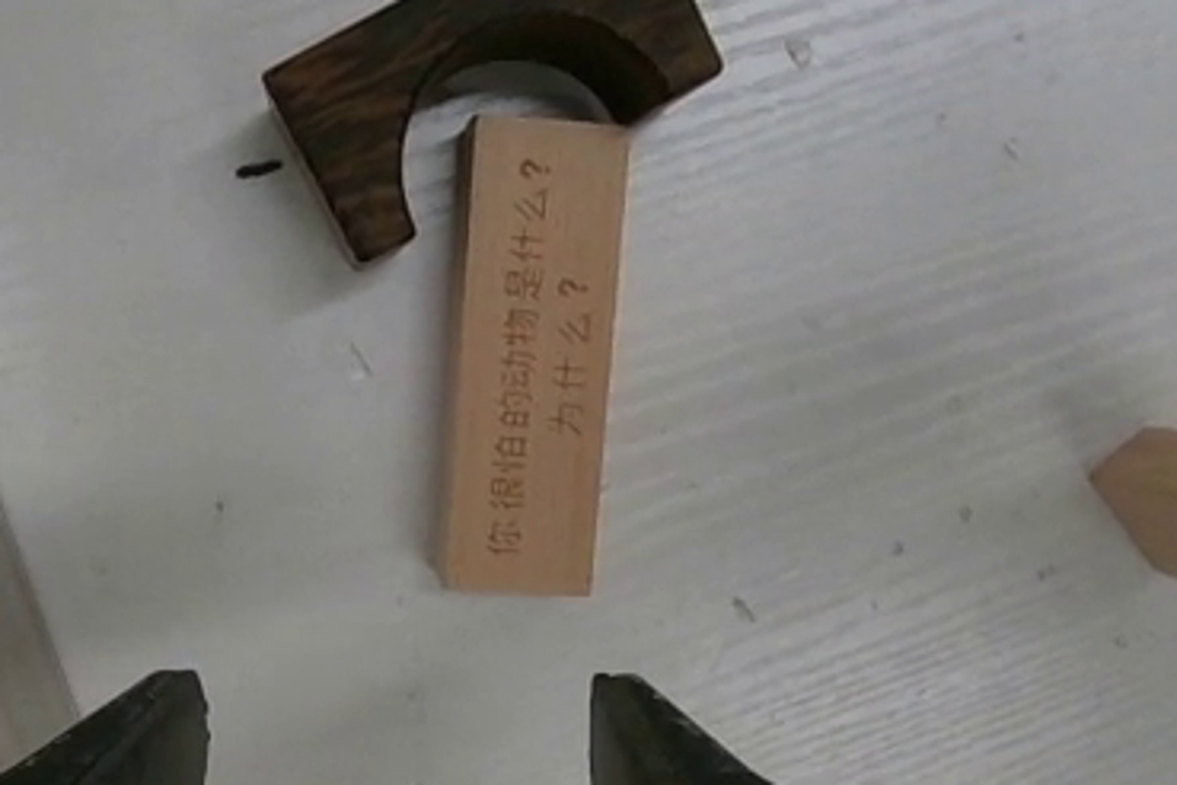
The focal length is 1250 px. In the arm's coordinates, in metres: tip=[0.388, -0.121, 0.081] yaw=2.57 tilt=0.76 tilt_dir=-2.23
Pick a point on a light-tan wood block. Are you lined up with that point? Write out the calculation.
Light-tan wood block: at (543, 180)
Spot straight below the gripper: (371, 606)
Error right in the picture ≈ 0.027 m
Error up in the picture ≈ 0.069 m
Picture right, in the arm's axes = (cos(yaw), sin(yaw)) = (cos(2.57), sin(2.57)) = (-0.841, 0.541)
Picture up, in the arm's axes = (-sin(yaw), cos(yaw)) = (-0.541, -0.841)
Move = error right · picture right + error up · picture up = 0.027 · (-0.841, 0.541) + 0.069 · (-0.541, -0.841) = (-0.060, -0.043) m
New position = tip + move = (0.388, -0.121) + (-0.060, -0.043) = (0.328, -0.164) m
Distance to move = √((-0.060)² + (-0.043)²) = 0.074 m
Lined up (within 0.02 m)? 0.074 ≥ 0.02, so no
